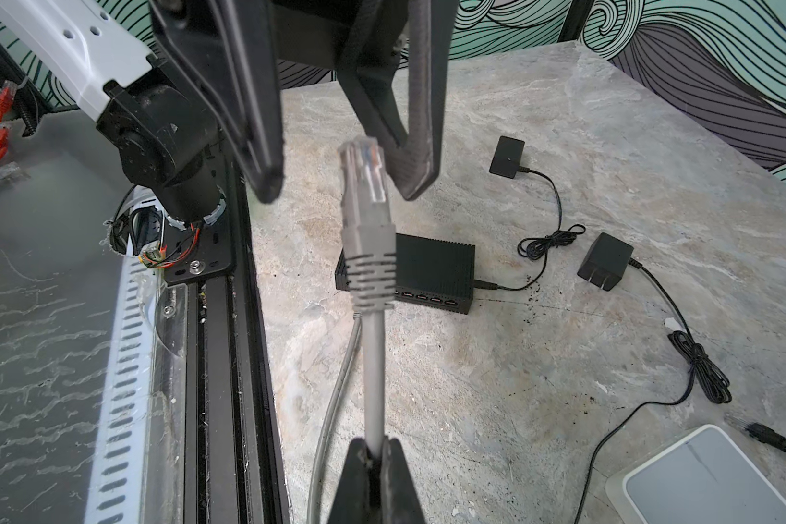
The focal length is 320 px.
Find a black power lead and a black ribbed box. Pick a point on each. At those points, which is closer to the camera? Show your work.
Black power lead: pixel (702, 368), depth ≈ 29.3 cm
Black ribbed box: pixel (433, 264), depth ≈ 33.5 cm
Depths: 29.3 < 33.5
Closer: black power lead
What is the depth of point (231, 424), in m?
0.275
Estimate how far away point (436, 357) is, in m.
0.310
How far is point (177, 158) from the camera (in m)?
0.300
